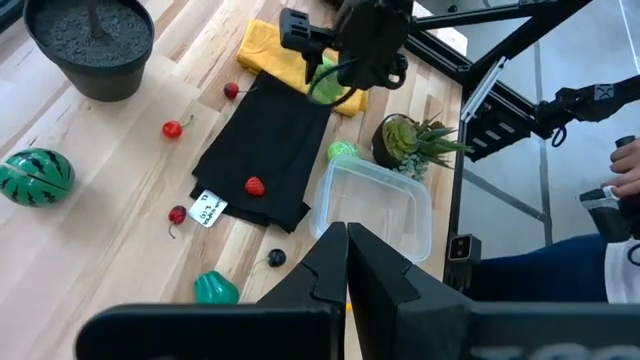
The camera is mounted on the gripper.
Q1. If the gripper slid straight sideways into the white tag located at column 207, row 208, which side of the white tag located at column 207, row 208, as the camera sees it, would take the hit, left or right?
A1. right

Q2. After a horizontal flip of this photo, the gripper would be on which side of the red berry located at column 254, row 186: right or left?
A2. left

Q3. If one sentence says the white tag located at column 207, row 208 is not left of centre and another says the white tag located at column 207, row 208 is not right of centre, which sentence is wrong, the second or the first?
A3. the first

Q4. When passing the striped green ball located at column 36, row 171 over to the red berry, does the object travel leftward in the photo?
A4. no

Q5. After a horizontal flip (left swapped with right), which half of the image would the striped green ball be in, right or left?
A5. right

